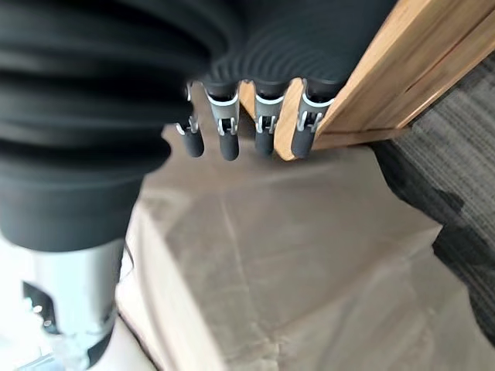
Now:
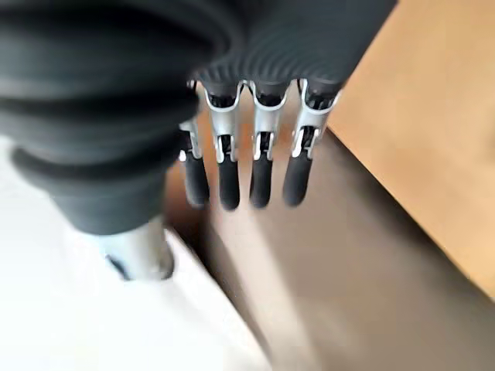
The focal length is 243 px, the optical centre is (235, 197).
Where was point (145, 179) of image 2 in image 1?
on the gripper
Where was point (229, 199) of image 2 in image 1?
moved
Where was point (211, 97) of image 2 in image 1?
on the gripper
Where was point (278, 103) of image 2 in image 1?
on the gripper
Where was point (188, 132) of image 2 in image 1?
on the gripper
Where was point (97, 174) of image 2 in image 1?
on the gripper
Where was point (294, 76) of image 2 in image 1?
on the gripper
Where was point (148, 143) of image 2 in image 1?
on the gripper
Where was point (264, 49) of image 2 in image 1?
on the gripper
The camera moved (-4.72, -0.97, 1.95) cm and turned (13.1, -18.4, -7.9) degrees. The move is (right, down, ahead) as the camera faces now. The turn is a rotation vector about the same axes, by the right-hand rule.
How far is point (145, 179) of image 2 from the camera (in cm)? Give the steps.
In image 1: it moves with the camera, so can't triangulate
Depth by eye ≈ 7.0 cm
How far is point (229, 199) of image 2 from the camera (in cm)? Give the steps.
In image 1: it moved, so can't triangulate
Depth by eye ≈ 16.6 cm
